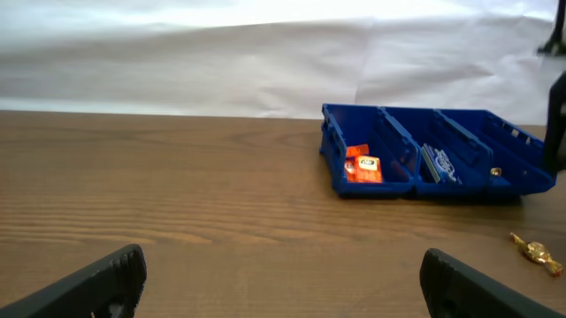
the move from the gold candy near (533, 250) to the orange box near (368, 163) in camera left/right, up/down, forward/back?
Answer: 6 in left; 4 in up; 4 in forward
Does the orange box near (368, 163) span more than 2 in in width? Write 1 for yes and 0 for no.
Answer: 0
